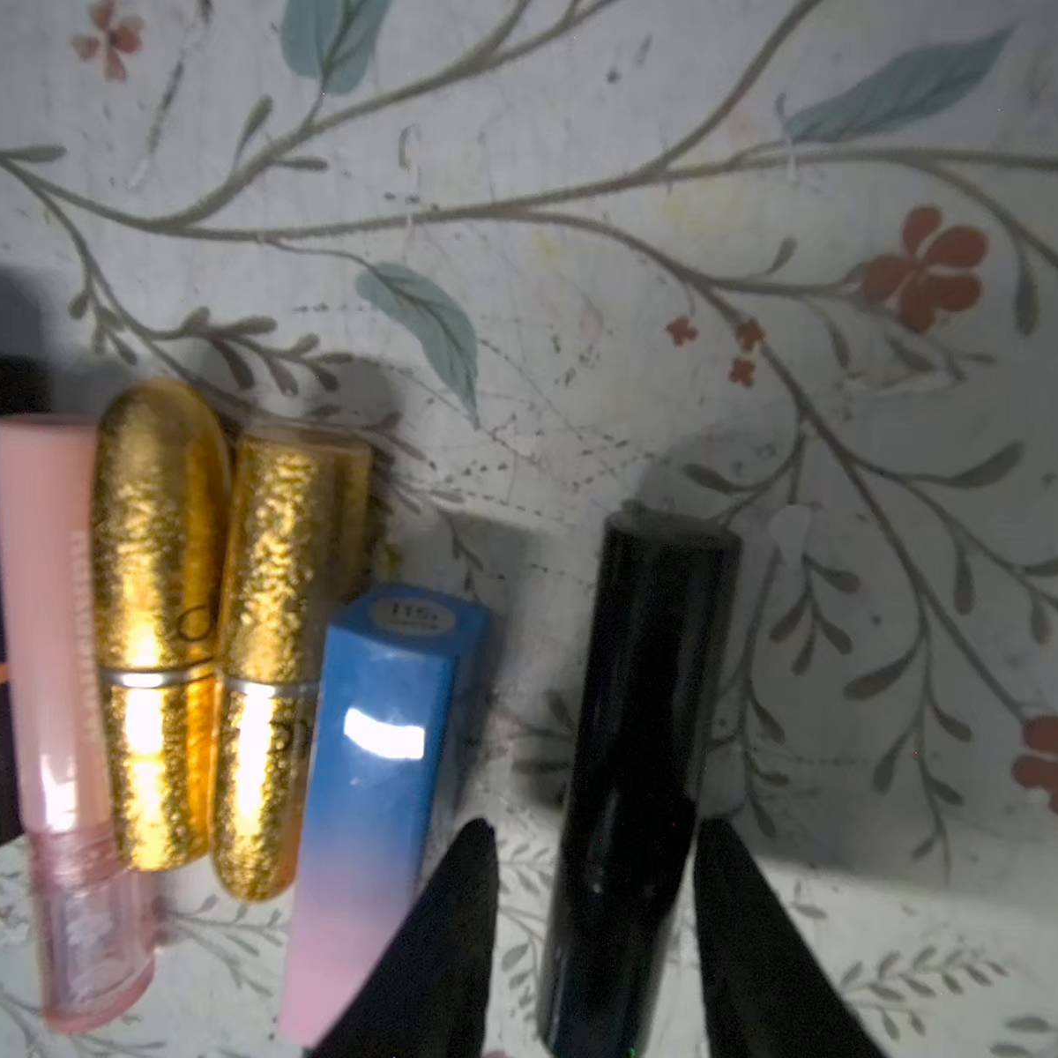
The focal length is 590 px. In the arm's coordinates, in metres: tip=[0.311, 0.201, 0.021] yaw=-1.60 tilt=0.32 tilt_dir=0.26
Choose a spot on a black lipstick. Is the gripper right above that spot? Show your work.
Black lipstick: at (636, 715)
Spot straight below the gripper: (607, 856)
Offset right in the image ≈ 0.004 m
Offset up in the image ≈ 0.027 m
Image right, in the arm's axes = (cos(yaw), sin(yaw)) = (cos(-1.60), sin(-1.60)) = (-0.029, -1.000)
Image up, in the arm's axes = (-sin(yaw), cos(yaw)) = (1.000, -0.029)
Move = offset right × image right + offset up × image up = 0.004 × (-0.029, -1.000) + 0.027 × (1.000, -0.029) = (0.027, -0.005) m
Target = tip + move = (0.311, 0.201) + (0.027, -0.005) = (0.338, 0.196) m
Length of the move = √(0.027² + (-0.005)²) = 0.027 m
Lined up (within 0.02 m)? 0.027 ≥ 0.02, so no
